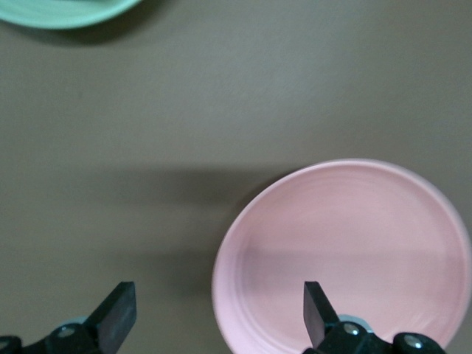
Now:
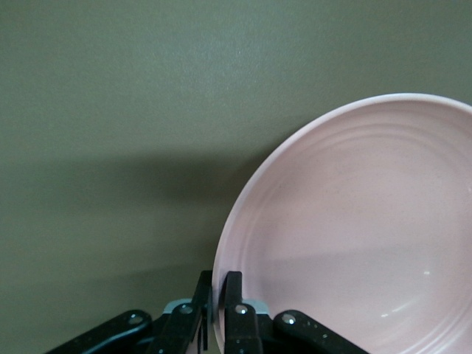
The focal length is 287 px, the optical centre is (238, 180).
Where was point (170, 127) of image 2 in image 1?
[215, 163]
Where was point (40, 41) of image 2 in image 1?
[140, 99]
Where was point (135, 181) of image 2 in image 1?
[186, 195]
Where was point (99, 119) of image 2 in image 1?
[169, 151]
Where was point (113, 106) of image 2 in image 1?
[180, 144]
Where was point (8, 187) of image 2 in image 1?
[103, 189]
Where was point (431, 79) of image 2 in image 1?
[400, 150]
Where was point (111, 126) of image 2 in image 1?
[176, 157]
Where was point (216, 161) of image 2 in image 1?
[242, 188]
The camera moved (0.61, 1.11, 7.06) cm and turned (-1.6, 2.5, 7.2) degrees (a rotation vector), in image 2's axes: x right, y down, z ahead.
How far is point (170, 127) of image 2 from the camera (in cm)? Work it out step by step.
Match in image 1: (215, 163)
Lens distortion: small
Without the rotation = (215, 163) rotated by (1.6, -2.5, -7.2) degrees = (200, 159)
Parallax in y = 159 - 127 = 32 px
Pixels from centre = 159 - 180 = -21 px
Depth = (focal length × move down - pixels from centre × move ahead) / parallax = (287 × 1.11 - (-21) × 7.06) / 32 = (318.57 - (-148.26)) / 32 = 466.83 / 32 = 14.6 cm
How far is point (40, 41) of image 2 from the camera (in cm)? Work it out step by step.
Match in image 1: (140, 99)
Lens distortion: small
Without the rotation = (140, 99) rotated by (1.6, -2.5, -7.2) degrees = (115, 103)
Parallax in x = 115 - 40 = 75 px
Pixels from centre = 115 - 238 = -123 px
Depth = (focal length × move right - pixels from centre × move ahead) / parallax = (287 × 0.61 - (-123) × 7.06) / 75 = (175.07 - (-868.38)) / 75 = 1043.45 / 75 = 13.9 cm
